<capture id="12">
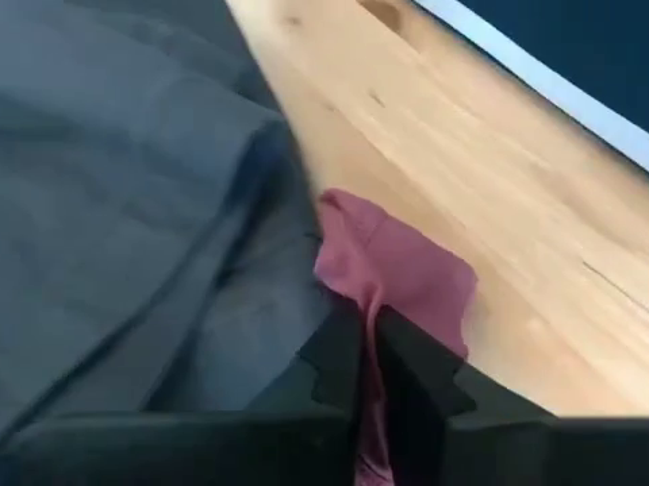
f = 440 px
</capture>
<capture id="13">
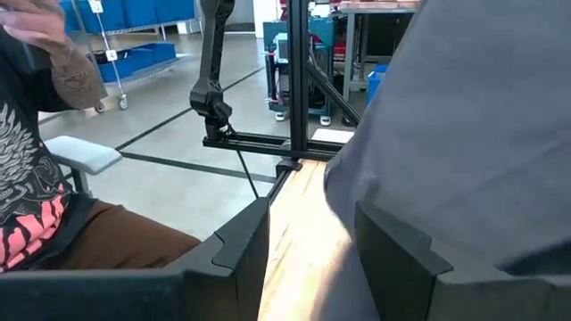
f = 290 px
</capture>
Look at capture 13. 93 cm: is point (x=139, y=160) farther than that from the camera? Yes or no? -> yes
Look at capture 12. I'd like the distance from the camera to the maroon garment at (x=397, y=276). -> 12.5 cm
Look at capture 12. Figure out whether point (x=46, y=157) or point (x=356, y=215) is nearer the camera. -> point (x=356, y=215)
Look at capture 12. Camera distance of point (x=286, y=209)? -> 16.2 cm
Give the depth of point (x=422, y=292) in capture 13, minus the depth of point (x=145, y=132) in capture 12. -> -7.7 cm
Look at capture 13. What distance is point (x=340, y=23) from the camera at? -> 251.1 cm
